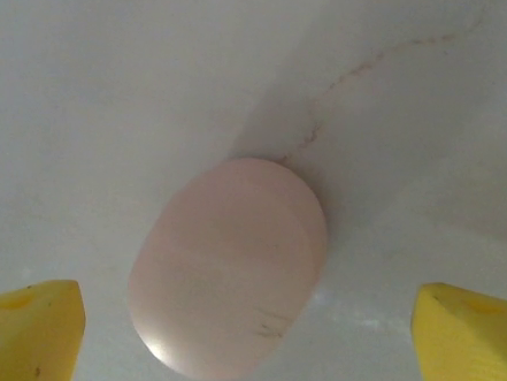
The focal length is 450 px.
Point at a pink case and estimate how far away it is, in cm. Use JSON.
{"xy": [227, 257], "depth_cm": 10.5}
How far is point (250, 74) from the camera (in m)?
0.117
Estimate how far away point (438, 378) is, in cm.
8.3
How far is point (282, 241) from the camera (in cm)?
10.4
